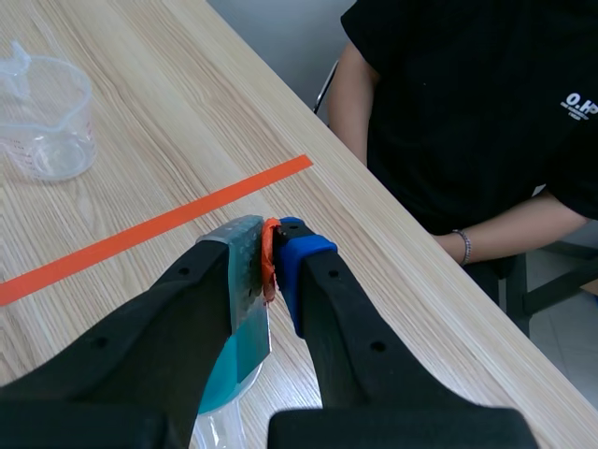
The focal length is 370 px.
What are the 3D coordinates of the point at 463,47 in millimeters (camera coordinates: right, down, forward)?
(232, -255, 528)

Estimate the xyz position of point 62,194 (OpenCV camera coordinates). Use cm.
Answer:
(-24.2, -2.8, 36.0)

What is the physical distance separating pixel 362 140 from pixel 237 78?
24.3 centimetres

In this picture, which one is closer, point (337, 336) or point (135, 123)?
point (337, 336)

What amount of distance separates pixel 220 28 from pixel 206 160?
278 millimetres

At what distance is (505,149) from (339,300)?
0.571 meters

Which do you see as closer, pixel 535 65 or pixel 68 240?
pixel 68 240

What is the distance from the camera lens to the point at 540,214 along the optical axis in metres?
0.591

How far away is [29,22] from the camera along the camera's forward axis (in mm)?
474

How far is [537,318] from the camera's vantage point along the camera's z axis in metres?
1.268

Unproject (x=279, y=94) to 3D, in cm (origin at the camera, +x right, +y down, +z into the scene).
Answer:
(-3.6, -18.5, 52.6)

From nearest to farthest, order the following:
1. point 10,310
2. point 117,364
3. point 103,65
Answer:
point 117,364
point 10,310
point 103,65

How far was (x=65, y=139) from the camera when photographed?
312 millimetres

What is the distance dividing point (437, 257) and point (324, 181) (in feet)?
0.540

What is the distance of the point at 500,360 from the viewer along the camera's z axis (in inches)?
15.11

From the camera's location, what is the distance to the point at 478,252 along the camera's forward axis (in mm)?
606

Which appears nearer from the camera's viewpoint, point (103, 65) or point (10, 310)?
point (10, 310)

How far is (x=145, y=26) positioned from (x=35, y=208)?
1.087 feet

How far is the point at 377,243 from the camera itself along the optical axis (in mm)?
426

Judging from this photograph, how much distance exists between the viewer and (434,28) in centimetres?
54.7

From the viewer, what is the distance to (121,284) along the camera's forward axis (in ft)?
1.079

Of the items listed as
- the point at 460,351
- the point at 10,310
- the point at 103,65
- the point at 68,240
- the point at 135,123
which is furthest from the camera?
the point at 103,65

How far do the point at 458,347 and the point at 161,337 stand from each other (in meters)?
0.377
